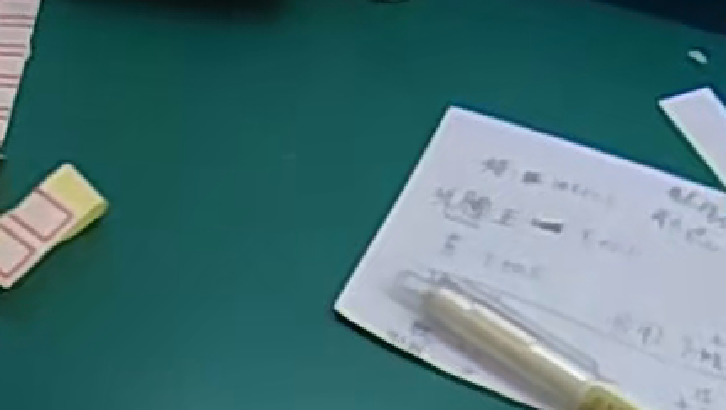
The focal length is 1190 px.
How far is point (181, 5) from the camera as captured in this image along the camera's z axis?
0.419 metres

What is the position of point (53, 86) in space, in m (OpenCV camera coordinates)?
(-0.103, -0.039, 0.389)

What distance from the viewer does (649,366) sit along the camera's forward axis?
32.2 centimetres

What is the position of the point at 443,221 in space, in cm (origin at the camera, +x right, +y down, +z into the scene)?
(2.4, 0.5, 35.3)

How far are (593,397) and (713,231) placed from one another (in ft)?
0.253

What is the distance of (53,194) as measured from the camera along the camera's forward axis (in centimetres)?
33.7

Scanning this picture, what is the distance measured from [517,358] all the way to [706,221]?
81 mm

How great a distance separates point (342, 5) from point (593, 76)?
0.092 meters

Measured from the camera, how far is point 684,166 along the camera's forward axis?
36.9 cm

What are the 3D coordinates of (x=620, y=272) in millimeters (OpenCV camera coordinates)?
(73, 19, 343)

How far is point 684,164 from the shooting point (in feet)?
1.212

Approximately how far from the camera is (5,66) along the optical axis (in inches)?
15.43

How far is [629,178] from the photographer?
0.365 metres

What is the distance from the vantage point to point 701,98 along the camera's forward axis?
389 millimetres

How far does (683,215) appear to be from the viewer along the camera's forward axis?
0.356 m
